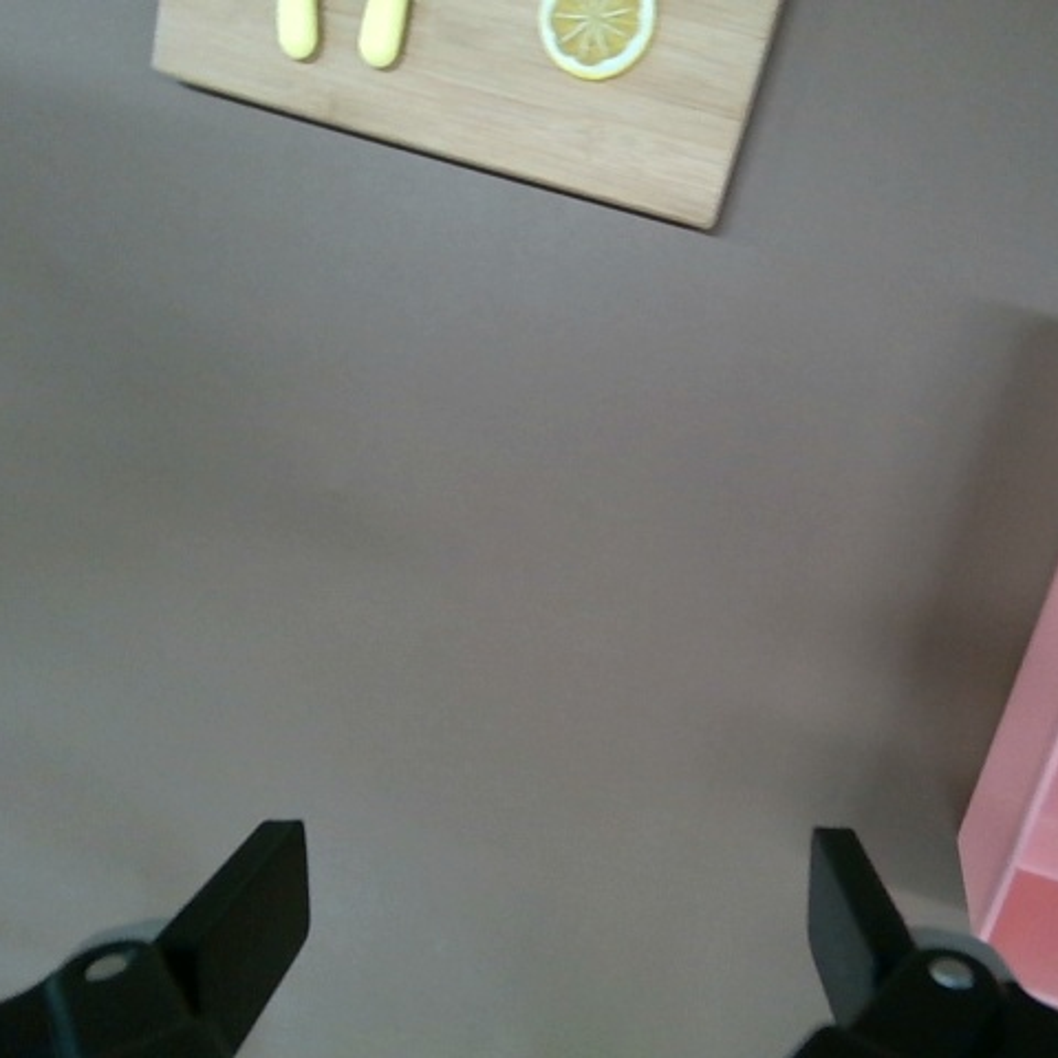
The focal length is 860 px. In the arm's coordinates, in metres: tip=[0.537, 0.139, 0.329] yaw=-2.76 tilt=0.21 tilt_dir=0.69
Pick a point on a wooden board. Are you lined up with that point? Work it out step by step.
Wooden board: pixel (644, 142)
Spot straight below the gripper: (715, 533)
Gap right in the picture ≈ -0.037 m
Gap up in the picture ≈ 0.208 m
Picture right, in the arm's axes = (cos(yaw), sin(yaw)) = (cos(-2.76), sin(-2.76)) = (-0.928, -0.372)
Picture up, in the arm's axes = (-sin(yaw), cos(yaw)) = (0.372, -0.928)
Move = gap right × picture right + gap up × picture up = -0.037 × (-0.928, -0.372) + 0.208 × (0.372, -0.928) = (0.112, -0.179) m
Goal = tip + move = (0.537, 0.139) + (0.112, -0.179) = (0.649, -0.040) m
Length of the move = √(0.112² + (-0.179)²) = 0.211 m
Lined up (within 0.02 m)? 0.211 ≥ 0.02, so no
